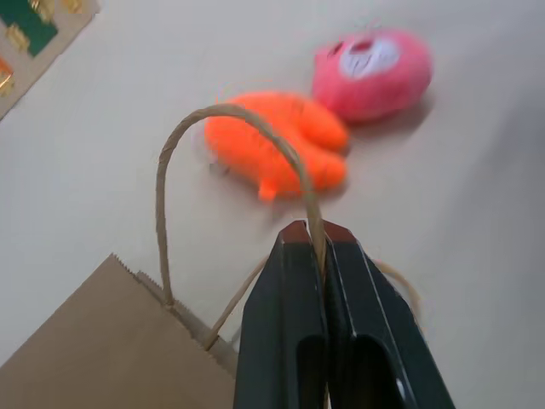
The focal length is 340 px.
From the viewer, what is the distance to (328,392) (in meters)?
0.065

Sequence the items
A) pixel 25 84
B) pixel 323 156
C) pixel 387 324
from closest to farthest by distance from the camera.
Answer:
pixel 387 324 < pixel 323 156 < pixel 25 84

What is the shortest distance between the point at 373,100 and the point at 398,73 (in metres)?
0.025

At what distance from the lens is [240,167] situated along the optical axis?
0.795ft

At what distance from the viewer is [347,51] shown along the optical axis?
0.253 meters

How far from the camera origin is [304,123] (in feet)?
0.804

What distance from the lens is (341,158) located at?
0.857ft

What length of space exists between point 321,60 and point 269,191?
0.398 feet

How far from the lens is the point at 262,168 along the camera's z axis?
23.2 centimetres

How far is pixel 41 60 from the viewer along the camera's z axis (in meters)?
0.422

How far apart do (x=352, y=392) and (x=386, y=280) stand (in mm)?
22

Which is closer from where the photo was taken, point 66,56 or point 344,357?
point 344,357

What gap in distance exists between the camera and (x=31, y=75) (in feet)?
1.367

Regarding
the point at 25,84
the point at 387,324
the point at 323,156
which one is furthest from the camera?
the point at 25,84

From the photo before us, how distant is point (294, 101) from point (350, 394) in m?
0.218

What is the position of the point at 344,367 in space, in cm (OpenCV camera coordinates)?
(1.4, 3.0, 6.2)

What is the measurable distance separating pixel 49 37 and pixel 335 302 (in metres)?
0.518

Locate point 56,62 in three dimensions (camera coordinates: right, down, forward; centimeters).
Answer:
(-28.6, -19.5, 45.1)

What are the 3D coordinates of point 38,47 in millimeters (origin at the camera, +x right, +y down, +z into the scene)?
(-286, -199, 417)

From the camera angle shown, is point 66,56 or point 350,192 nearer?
point 350,192

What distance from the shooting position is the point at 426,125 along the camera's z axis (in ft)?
0.879

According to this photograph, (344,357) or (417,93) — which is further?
(417,93)
